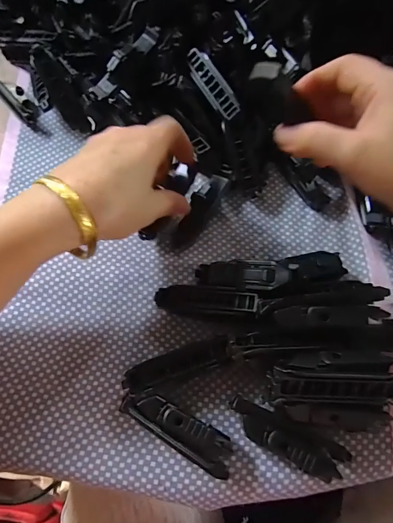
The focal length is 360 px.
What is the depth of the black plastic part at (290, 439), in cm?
23.6
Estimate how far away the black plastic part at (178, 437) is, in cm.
23.8
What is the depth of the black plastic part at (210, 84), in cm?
30.7
